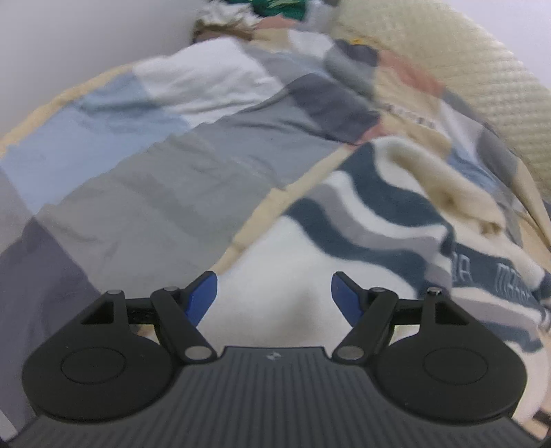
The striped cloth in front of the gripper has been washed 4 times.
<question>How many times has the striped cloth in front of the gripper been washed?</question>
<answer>The striped cloth has been washed 4 times.</answer>
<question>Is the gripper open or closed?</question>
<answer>open</answer>
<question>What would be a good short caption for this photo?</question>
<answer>A black two-fingered gripper reaches toward a rumpled striped cloth on a patchwork-patterned cover.</answer>
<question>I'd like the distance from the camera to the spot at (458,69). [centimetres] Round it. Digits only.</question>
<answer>73</answer>
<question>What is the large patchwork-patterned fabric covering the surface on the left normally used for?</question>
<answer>covering a bed</answer>
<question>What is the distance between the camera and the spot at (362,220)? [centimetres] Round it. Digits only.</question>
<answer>25</answer>
